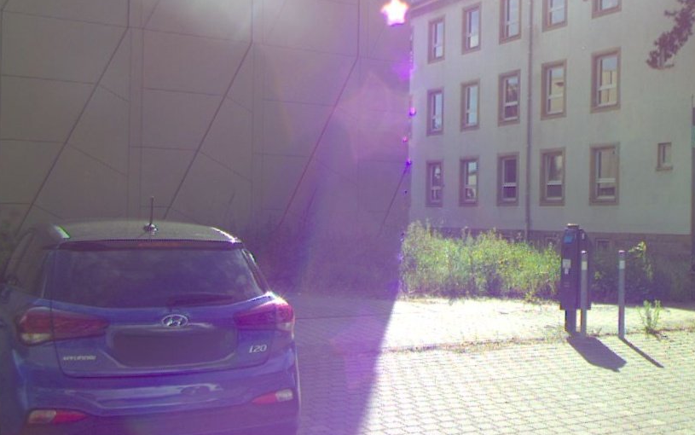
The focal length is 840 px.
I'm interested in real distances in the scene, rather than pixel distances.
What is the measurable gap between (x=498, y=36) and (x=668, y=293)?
2370cm

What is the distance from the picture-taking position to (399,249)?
16348mm

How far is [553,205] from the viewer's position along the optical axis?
110 feet

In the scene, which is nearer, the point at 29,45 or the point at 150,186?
the point at 29,45

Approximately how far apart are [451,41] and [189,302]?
36.9m

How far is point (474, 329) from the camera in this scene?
1058cm

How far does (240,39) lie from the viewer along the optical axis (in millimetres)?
19219

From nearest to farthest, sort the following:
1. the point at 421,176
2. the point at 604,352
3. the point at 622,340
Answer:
the point at 604,352 < the point at 622,340 < the point at 421,176

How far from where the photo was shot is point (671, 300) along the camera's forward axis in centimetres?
1395

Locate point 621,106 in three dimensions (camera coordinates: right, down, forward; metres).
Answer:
(10.12, -3.93, 30.31)

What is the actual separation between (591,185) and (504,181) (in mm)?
9209

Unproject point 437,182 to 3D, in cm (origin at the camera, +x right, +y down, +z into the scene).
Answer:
(451, -168, 4114)

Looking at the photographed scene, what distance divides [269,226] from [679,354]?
364 inches

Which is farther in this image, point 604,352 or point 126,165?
point 126,165

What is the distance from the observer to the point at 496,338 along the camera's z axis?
10122mm

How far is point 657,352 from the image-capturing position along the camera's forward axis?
9.36 m

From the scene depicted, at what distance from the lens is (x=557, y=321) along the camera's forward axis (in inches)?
438

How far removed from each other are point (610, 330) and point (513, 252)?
6.22 metres

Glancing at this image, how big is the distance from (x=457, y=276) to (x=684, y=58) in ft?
55.8

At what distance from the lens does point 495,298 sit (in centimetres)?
1371

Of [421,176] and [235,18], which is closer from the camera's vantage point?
[235,18]

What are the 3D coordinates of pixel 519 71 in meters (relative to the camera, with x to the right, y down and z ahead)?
(7.43, -6.05, 35.58)

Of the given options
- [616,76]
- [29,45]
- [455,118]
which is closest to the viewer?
[29,45]
